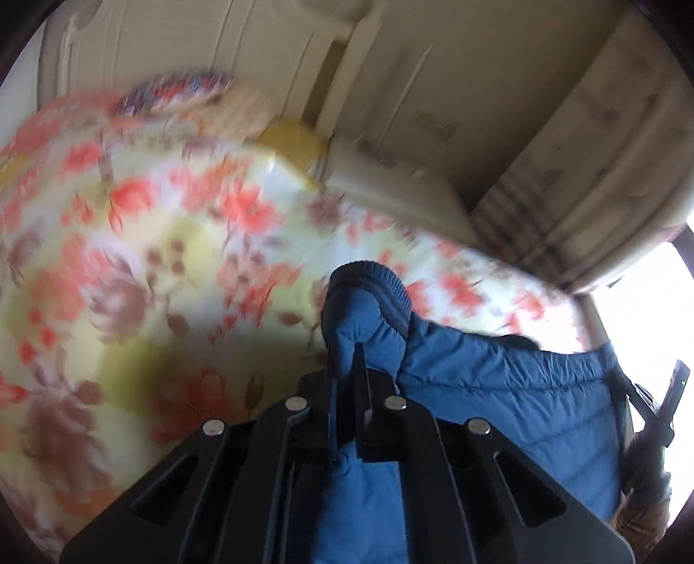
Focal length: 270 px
* **nearer item, point x=160, y=418 vs point x=307, y=336:** Point x=160, y=418.
* **nearer item, point x=472, y=428 vs point x=398, y=163:** Point x=472, y=428.
* **nearer item, point x=266, y=382 vs point x=320, y=232:** Point x=266, y=382.
* **point x=265, y=349 distance from lens:** 0.20 m.
* **est. distance point x=320, y=232 to point x=265, y=349:** 0.16 m.
